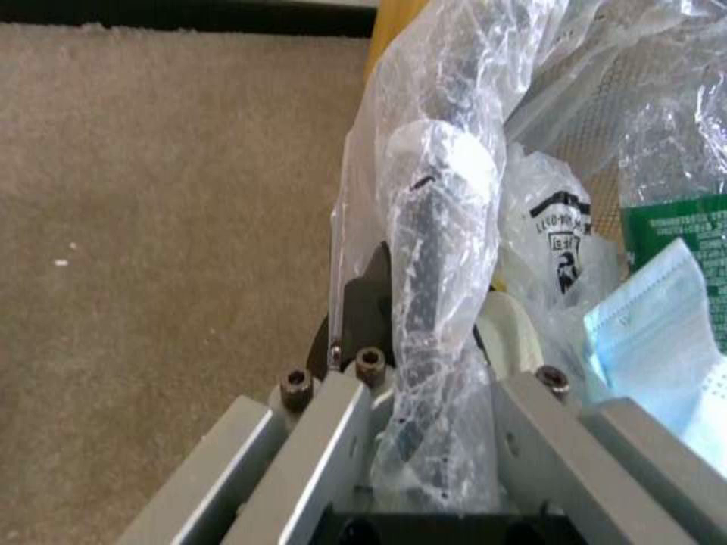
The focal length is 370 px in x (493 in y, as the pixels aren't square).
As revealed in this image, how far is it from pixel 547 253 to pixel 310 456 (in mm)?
140

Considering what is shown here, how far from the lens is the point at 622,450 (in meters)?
0.076

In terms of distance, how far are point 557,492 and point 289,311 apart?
0.442 meters

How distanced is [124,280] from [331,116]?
40.2cm

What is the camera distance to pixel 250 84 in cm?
67.7

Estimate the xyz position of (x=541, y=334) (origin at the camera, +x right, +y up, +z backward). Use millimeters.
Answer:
(80, -20, -164)

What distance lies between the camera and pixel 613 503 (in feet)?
0.206

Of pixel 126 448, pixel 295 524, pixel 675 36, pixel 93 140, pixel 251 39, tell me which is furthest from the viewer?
pixel 251 39

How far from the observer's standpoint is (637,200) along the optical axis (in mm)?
162

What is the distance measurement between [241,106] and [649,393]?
25.69 inches

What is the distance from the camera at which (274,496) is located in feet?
0.216

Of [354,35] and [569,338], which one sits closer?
[569,338]

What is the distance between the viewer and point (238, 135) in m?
0.614

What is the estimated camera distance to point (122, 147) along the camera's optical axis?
0.549 m

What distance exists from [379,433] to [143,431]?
15.58 inches

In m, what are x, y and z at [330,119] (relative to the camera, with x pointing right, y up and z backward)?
(-0.059, 0.215, -0.686)

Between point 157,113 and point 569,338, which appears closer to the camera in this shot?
point 569,338

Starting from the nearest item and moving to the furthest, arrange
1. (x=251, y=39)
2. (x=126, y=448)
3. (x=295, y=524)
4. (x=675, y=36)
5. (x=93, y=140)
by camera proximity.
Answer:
1. (x=295, y=524)
2. (x=675, y=36)
3. (x=126, y=448)
4. (x=93, y=140)
5. (x=251, y=39)

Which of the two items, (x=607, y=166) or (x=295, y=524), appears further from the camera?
(x=607, y=166)

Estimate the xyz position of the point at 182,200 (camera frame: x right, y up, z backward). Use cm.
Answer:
(-26.1, 8.1, -53.4)

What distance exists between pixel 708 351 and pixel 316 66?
742 millimetres

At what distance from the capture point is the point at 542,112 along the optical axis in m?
0.168

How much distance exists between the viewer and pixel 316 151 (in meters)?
0.641
